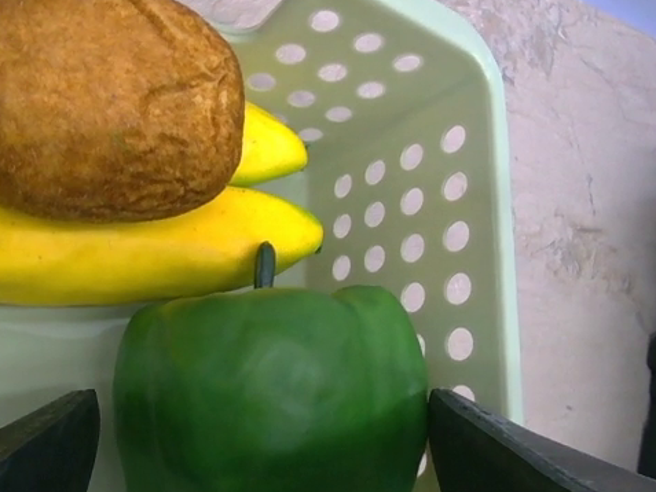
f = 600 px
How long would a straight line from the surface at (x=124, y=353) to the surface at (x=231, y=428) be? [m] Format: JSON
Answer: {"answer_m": 0.046}
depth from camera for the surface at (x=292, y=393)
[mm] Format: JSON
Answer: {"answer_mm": 117}
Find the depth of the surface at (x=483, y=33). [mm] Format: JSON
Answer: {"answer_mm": 334}
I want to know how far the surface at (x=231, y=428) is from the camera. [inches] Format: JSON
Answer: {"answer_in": 4.5}
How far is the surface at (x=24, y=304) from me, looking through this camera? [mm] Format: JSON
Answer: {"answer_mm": 143}
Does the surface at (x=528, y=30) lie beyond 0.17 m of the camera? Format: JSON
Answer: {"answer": true}
